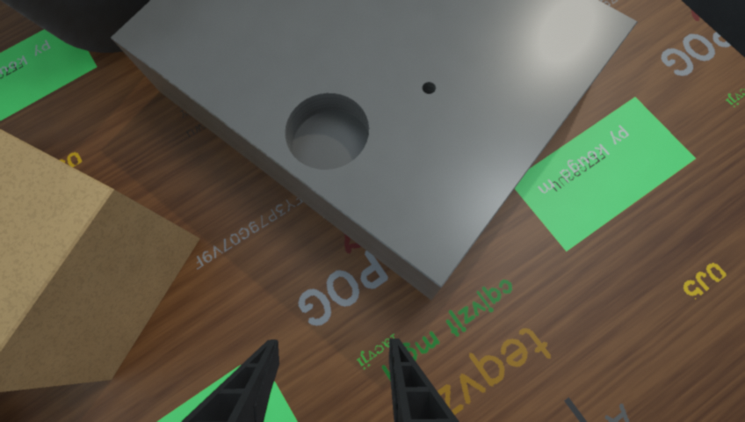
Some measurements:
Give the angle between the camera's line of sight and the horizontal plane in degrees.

73

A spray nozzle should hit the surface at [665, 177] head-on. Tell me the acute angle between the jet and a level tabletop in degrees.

90

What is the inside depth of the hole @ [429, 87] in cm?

0.9

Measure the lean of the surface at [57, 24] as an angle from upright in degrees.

9

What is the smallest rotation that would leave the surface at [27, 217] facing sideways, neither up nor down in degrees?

90

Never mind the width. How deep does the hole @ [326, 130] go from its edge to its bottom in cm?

1.6

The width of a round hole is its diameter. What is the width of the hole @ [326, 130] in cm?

3.7

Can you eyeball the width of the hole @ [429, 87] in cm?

0.6

